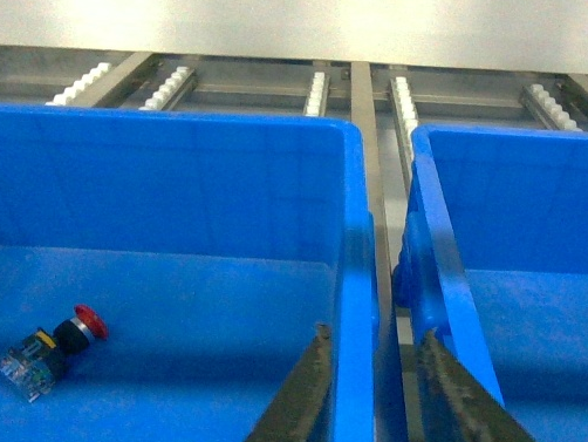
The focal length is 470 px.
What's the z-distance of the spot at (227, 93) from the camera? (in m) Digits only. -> 1.012
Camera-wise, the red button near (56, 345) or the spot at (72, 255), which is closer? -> red button near (56, 345)
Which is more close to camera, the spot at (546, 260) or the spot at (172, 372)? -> spot at (172, 372)
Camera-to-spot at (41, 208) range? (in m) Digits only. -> 0.484
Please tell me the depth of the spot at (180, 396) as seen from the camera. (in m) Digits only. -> 0.376
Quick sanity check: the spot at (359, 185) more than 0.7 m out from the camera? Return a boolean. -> false
